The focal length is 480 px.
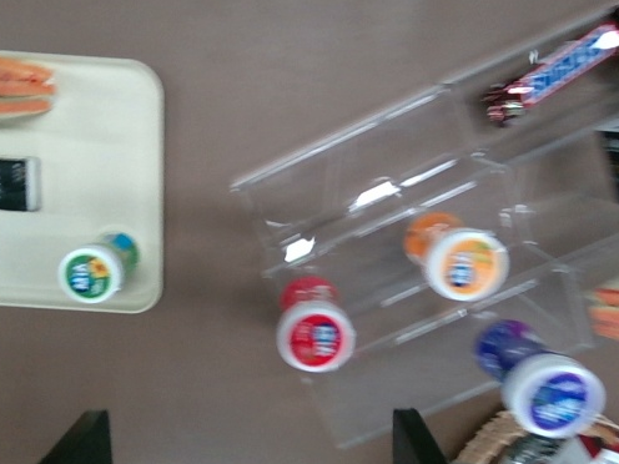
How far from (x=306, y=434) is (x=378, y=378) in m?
0.114

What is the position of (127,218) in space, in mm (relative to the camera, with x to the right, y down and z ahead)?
(-195, -14, 508)

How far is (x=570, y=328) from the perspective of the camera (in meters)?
0.408

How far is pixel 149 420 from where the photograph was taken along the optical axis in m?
0.563

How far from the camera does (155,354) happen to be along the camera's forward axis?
0.545 meters

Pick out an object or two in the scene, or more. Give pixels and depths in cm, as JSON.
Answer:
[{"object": "tray", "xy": [117, 150], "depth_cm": 49.3}]

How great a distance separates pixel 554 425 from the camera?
32.9cm

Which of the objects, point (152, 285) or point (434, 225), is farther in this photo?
point (152, 285)

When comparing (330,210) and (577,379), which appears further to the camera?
(330,210)

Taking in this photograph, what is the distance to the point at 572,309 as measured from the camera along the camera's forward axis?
1.318 ft

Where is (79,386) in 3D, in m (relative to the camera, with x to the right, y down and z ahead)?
(-0.273, 0.183, 0.548)

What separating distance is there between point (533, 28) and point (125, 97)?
1.351 feet

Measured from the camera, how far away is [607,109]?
0.508m

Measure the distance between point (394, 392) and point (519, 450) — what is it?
14.4 cm

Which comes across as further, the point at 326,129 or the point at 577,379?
the point at 326,129

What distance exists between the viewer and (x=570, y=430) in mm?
331

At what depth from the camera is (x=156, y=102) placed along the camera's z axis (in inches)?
19.06

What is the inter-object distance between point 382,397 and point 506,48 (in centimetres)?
40.2
